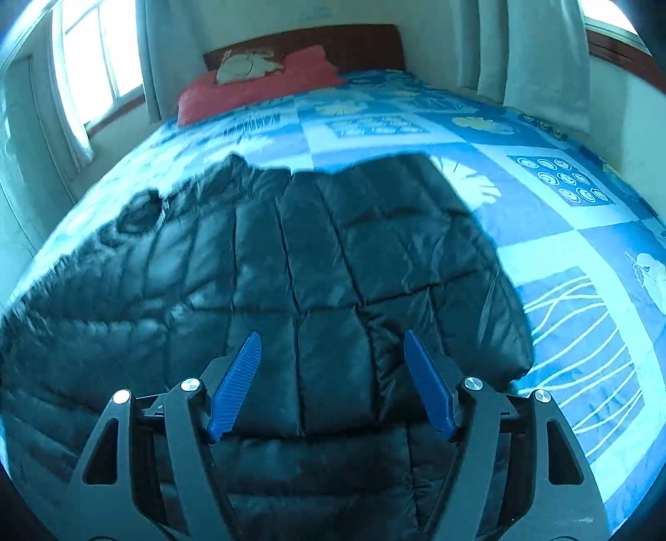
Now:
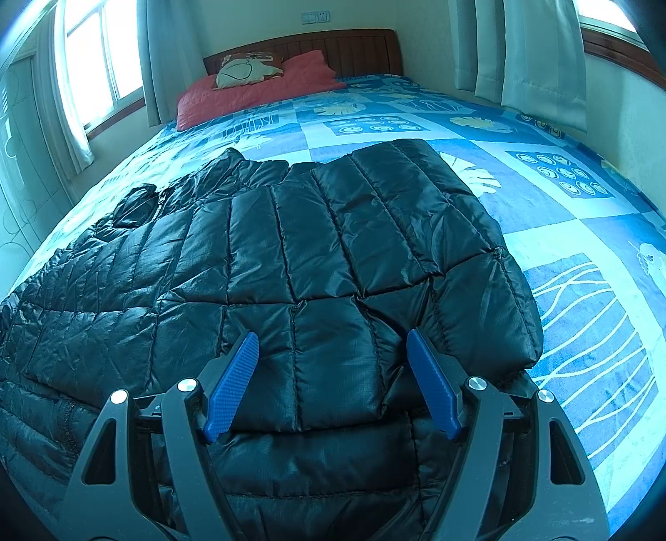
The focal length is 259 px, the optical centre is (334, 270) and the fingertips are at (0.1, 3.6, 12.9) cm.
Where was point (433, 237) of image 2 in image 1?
[433, 253]
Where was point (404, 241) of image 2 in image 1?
[405, 255]
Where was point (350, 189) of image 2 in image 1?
[353, 204]
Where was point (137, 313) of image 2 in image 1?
[149, 326]
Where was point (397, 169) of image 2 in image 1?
[399, 187]
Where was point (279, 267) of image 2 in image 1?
[284, 278]
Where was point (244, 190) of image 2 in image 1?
[247, 199]
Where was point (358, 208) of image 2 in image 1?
[361, 224]
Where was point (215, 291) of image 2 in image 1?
[222, 301]
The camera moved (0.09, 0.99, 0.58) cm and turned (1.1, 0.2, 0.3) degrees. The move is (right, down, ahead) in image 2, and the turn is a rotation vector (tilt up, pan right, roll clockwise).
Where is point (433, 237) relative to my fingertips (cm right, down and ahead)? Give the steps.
Same point in image 1: (433, 253)
Lens distortion: small
Corrected for the turn = (433, 253) rotated by (-1.1, -0.2, -0.3) degrees = (432, 257)
Disparity in y = 257 - 237 = 20 px
Pixels from centre = 257 - 270 = -13 px
Depth = (focal length · move down - pixels from centre · move ahead) / disparity = (259 · 0.99 - (-13) · 0.58) / 20 = (256.41 - (-7.54)) / 20 = 263.95 / 20 = 13.2 cm
Right of the camera ≈ 5.4 cm
Down from the camera ≈ -1.8 cm
Offset = (right, down, depth) - fingertips = (5.4, -1.8, 13.2) - (0.1, 3.6, 12.9) = (5.3, -5.4, 0.3) cm
Between the fingers? no
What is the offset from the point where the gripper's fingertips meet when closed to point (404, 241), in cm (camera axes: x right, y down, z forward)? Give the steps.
Same point in image 1: (405, 255)
Lens distortion: small
Corrected for the turn = (405, 255) rotated by (-1.1, -0.2, -0.3) degrees = (404, 260)
Disparity in y = 260 - 241 = 19 px
Pixels from centre = 260 - 270 = -10 px
Depth = (focal length · move down - pixels from centre · move ahead) / disparity = (259 · 0.99 - (-10) · 0.58) / 19 = (256.41 - (-5.8)) / 19 = 262.21 / 19 = 13.8 cm
Right of the camera ≈ 3.9 cm
Down from the camera ≈ -1.6 cm
Offset = (right, down, depth) - fingertips = (3.9, -1.6, 13.8) - (0.1, 3.6, 12.9) = (3.8, -5.2, 0.9) cm
Between the fingers? no
